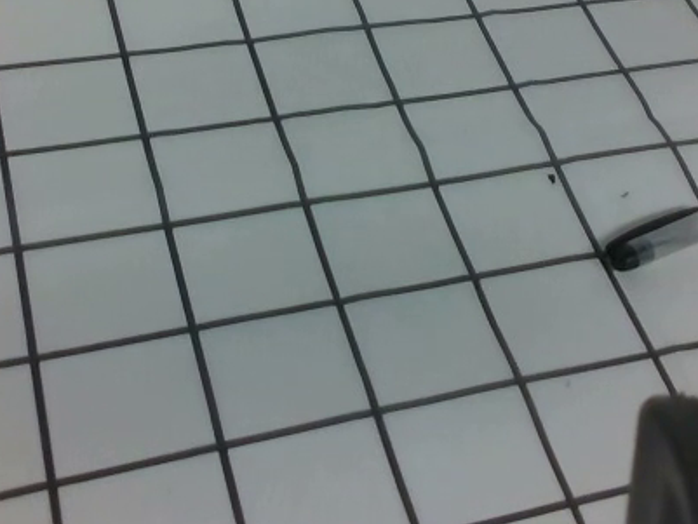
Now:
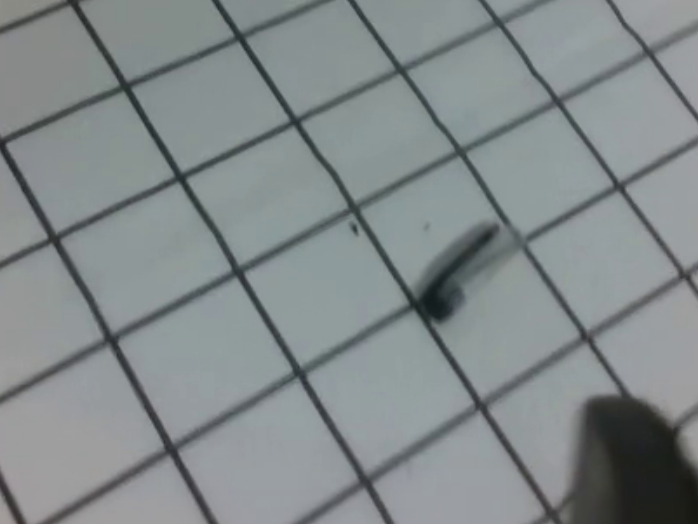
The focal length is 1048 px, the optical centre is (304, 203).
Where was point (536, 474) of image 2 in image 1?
out of view
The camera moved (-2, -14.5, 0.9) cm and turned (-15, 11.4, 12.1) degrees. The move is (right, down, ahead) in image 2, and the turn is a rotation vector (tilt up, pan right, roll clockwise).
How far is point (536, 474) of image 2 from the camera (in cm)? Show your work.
Same point in image 1: out of view, so can't triangulate
Estimated depth ≈ 39.0 cm
